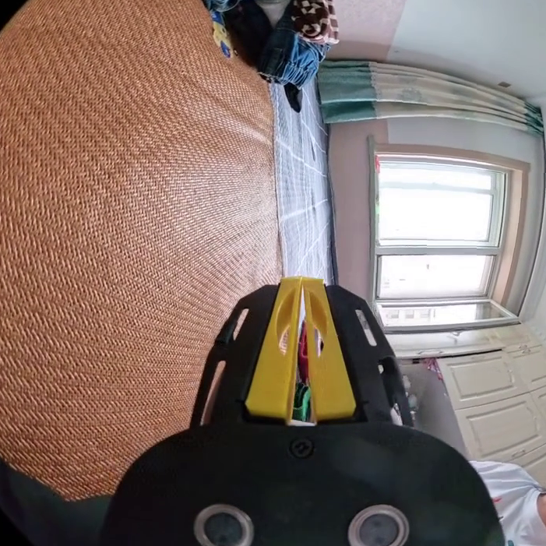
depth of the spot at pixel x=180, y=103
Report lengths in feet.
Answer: 1.0 feet
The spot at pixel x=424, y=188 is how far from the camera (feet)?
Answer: 10.4 feet
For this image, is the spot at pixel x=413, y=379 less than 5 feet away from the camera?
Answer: no
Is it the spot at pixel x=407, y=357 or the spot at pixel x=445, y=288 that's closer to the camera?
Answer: the spot at pixel x=407, y=357
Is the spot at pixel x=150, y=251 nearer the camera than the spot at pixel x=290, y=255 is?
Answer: yes
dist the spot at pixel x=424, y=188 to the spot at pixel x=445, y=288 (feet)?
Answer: 7.6 feet
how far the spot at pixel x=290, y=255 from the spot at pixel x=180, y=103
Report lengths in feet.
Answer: 3.0 feet
